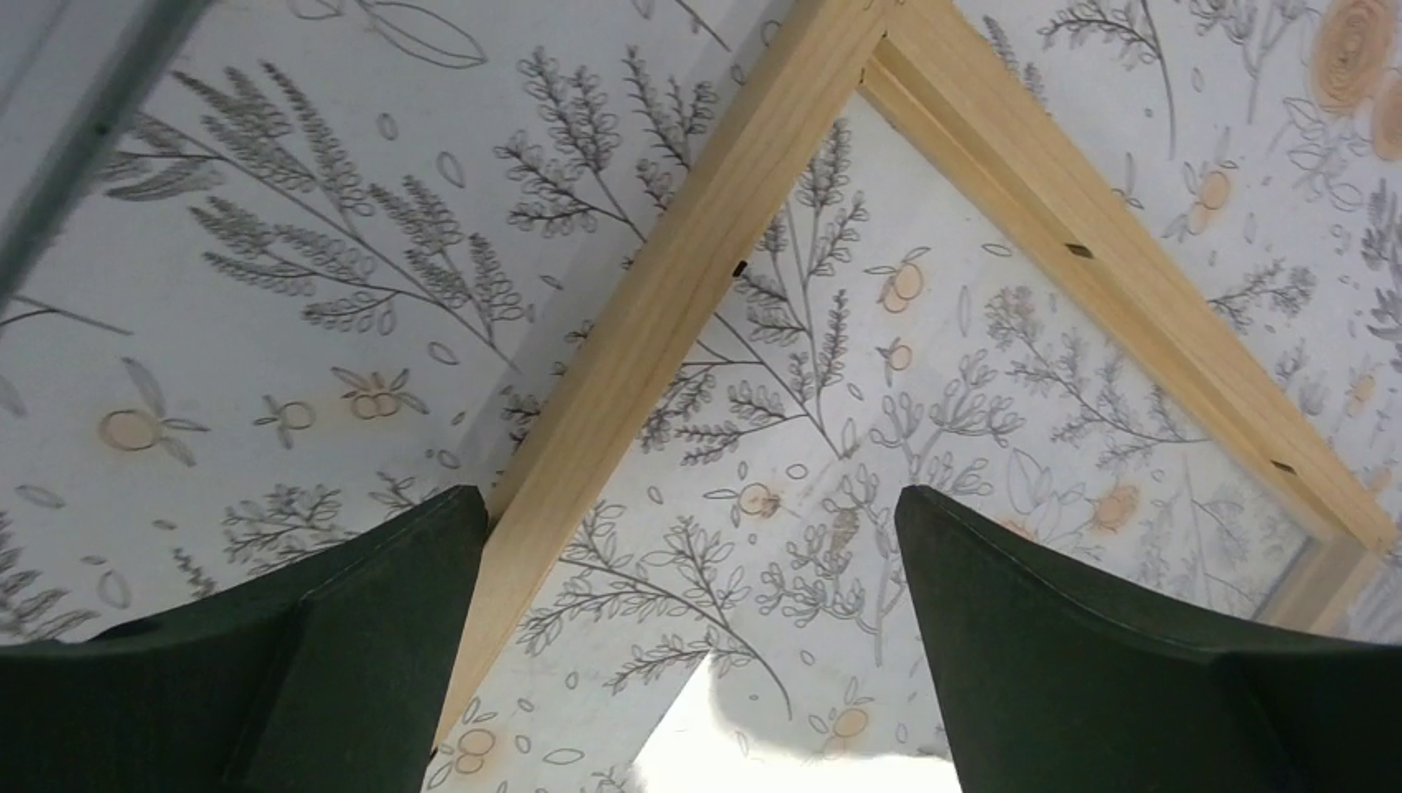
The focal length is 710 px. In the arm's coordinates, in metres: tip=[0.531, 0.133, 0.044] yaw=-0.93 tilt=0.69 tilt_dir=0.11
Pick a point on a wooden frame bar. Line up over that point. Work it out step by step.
Wooden frame bar: pixel (893, 48)
Where the gripper would land: (653, 452)
Error right in the image ~ 0.055 m
Error up in the image ~ 0.092 m
Image right, in the arm's axes = (cos(yaw), sin(yaw)) = (cos(-0.93), sin(-0.93)) = (0.598, -0.802)
Image up, in the arm's axes = (-sin(yaw), cos(yaw)) = (0.802, 0.598)
Move = error right * image right + error up * image up = 0.055 * (0.598, -0.802) + 0.092 * (0.802, 0.598) = (0.107, 0.011) m
Target = tip + move = (0.531, 0.133) + (0.107, 0.011) = (0.638, 0.144) m
Distance to move = sqrt(0.107**2 + 0.011**2) = 0.108 m
Lined up to begin with (within 0.02 m)? 0.108 >= 0.02, so no
